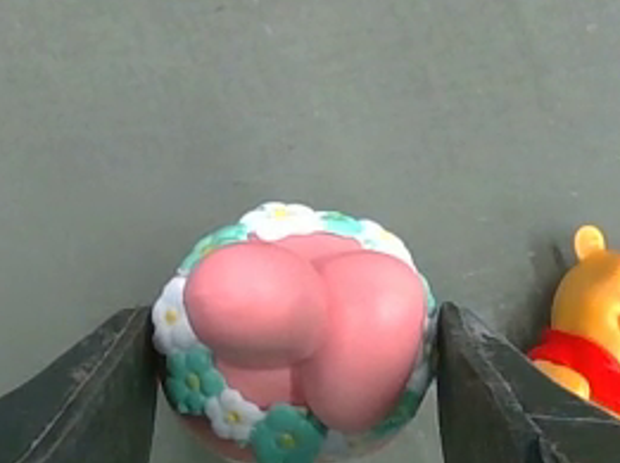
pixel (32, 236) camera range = 182 millimeters.
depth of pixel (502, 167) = 202 millimeters.
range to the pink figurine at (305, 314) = 120 millimeters.
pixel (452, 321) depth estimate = 140 millimeters.
